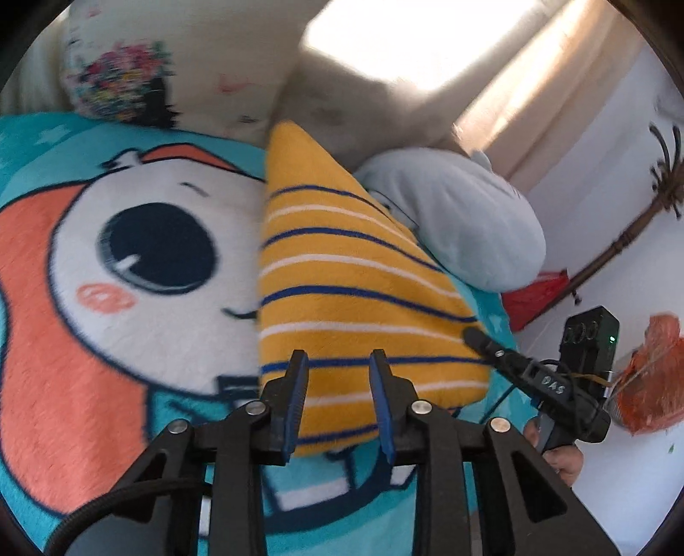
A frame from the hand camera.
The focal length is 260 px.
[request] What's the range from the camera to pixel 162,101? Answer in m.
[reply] 0.185 metres.
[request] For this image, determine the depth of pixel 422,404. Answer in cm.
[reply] 7.6 centimetres.
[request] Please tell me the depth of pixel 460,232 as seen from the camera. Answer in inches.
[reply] 15.0 inches.
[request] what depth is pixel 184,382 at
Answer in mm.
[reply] 131 millimetres.
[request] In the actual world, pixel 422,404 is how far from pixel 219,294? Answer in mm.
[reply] 156 millimetres.
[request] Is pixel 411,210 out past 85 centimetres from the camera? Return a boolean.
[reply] False
